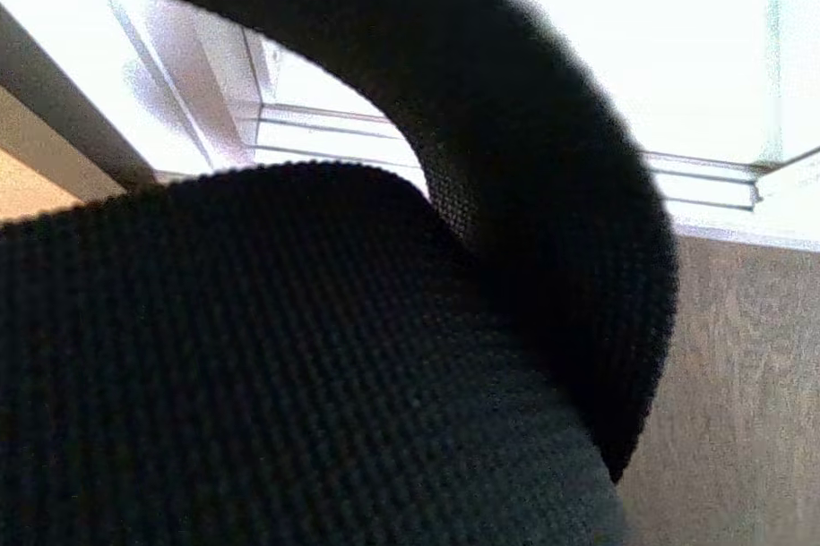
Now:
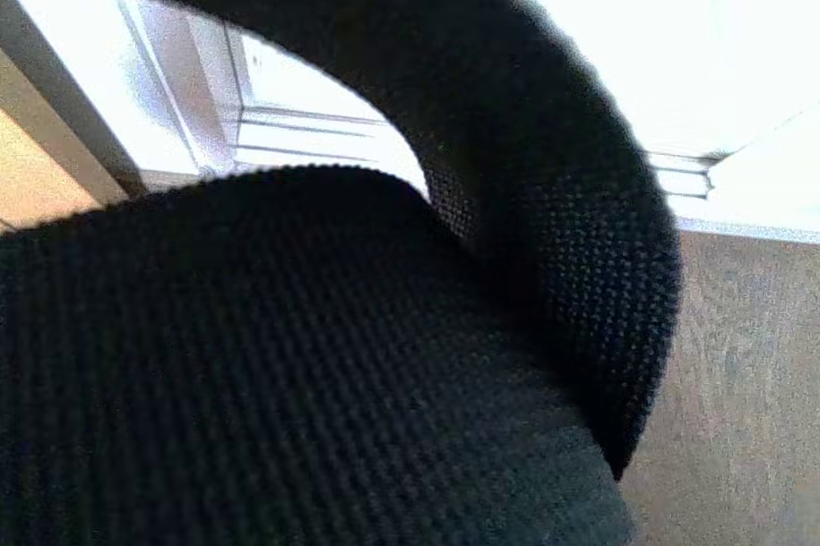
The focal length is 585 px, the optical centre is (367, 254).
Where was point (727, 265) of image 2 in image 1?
[769, 280]
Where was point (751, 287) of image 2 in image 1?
[792, 302]
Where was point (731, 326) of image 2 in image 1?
[769, 343]
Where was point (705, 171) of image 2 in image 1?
[754, 181]
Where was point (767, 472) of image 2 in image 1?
[796, 496]
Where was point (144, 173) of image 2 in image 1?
[155, 173]
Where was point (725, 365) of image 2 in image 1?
[760, 384]
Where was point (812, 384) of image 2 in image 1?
out of view
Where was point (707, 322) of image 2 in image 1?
[743, 339]
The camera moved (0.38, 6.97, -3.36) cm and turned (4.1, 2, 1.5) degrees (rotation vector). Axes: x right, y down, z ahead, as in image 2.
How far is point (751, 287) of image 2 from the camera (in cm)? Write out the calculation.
In image 1: (792, 302)
Lens distortion: small
Corrected for the turn = (792, 302) rotated by (-4.1, -2, -1.5) degrees = (766, 332)
Shift in y = 332 − 287 = 45 px
Pixels from centre = 332 − 254 = 78 px
Depth = (focal length × move down − pixels from centre × move ahead) / shift = (585 × 6.97 − 78 × (-3.36)) / 45 = (4077.45 − (-262.08)) / 45 = 4339.53 / 45 = 96.4 cm
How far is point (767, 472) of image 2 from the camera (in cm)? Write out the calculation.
In image 1: (796, 496)
Lens distortion: small
Corrected for the turn = (796, 496) rotated by (-4.1, -2, -1.5) degrees = (785, 528)
Shift in y = 528 − 472 = 56 px
Pixels from centre = 528 − 254 = 274 px
Depth = (focal length × move down − pixels from centre × move ahead) / shift = (585 × 6.97 − 274 × (-3.36)) / 56 = (4077.45 − (-920.64)) / 56 = 4998.09 / 56 = 89.3 cm
